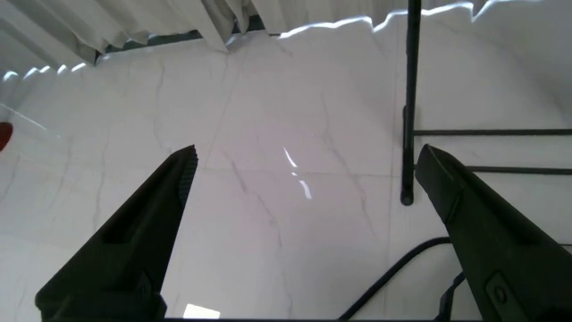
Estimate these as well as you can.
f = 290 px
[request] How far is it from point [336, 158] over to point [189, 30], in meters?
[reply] 1.222 meters
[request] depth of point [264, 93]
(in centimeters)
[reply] 142.3 centimeters
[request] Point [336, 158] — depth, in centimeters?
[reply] 114.1 centimeters
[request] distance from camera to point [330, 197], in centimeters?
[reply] 107.5 centimeters
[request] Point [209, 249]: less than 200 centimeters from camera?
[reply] Yes
